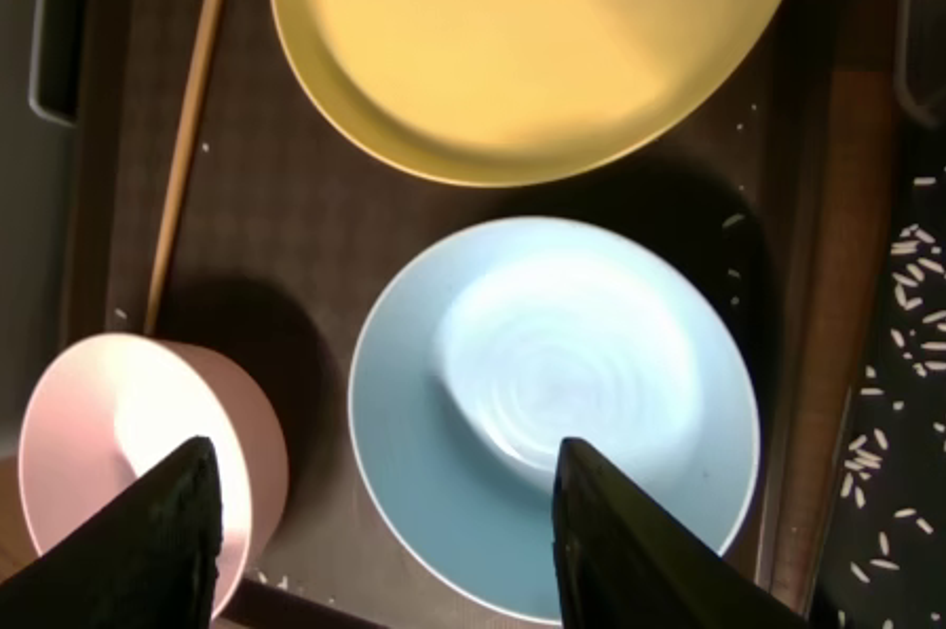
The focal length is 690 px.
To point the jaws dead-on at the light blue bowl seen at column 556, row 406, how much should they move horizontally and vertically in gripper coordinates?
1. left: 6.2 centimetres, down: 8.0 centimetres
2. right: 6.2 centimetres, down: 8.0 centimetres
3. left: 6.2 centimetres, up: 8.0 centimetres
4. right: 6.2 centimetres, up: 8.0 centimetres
2
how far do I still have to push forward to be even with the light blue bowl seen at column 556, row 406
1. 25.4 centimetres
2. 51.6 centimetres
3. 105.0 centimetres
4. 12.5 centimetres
4
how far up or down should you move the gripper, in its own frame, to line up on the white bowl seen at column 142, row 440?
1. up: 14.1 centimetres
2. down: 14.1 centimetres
2
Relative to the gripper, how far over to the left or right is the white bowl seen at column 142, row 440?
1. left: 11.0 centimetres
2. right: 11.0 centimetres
1
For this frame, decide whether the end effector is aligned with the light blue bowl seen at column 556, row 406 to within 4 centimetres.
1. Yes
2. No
2
